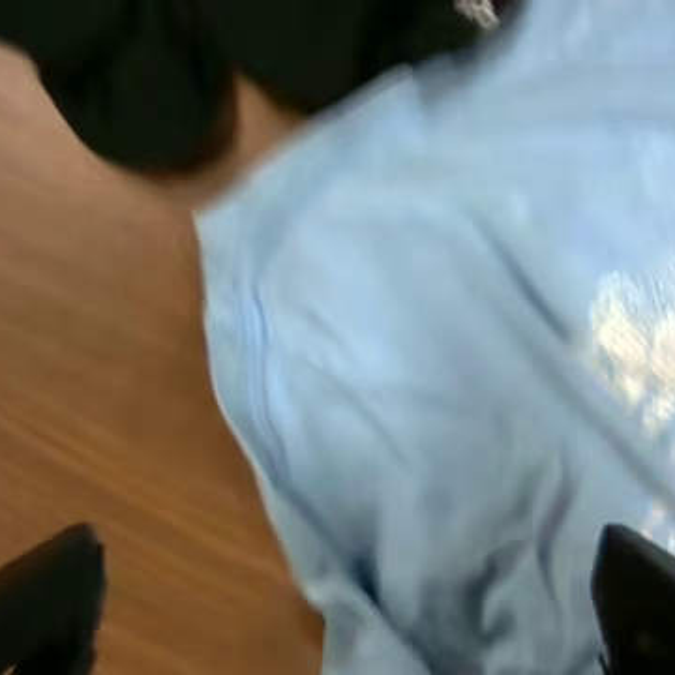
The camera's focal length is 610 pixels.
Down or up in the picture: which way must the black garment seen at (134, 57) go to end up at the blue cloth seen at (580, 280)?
down
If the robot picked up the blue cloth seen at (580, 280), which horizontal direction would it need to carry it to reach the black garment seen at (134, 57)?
left
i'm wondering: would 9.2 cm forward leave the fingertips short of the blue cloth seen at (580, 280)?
yes
